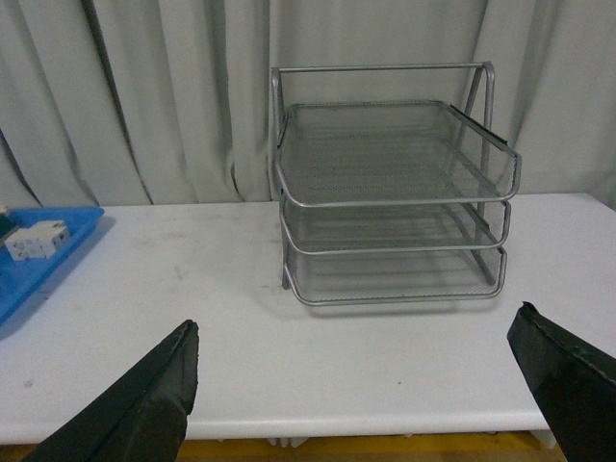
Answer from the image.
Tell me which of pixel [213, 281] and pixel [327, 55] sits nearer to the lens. pixel [213, 281]
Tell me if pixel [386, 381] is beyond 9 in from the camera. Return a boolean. true
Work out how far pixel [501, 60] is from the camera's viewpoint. approximately 25.4 in
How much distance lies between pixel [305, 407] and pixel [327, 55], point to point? approximately 21.6 in
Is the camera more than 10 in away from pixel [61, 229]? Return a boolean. true
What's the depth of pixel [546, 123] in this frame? approximately 26.4 in
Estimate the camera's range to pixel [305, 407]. approximately 14.8 in
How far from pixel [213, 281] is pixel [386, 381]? approximately 11.0 in
